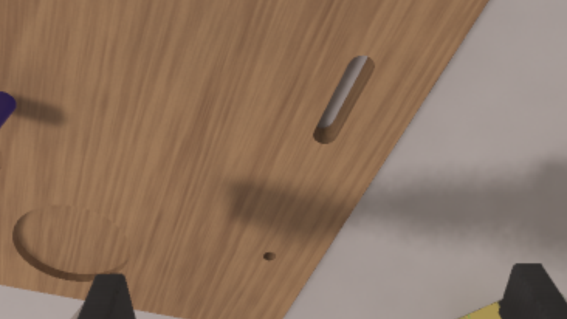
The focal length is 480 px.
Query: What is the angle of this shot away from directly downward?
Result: ~38 deg.
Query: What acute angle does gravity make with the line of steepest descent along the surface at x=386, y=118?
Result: ~90 deg.
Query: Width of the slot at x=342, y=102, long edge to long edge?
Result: ~0.3 inches.
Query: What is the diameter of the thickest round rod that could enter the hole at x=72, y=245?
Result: ~1.8 inches.
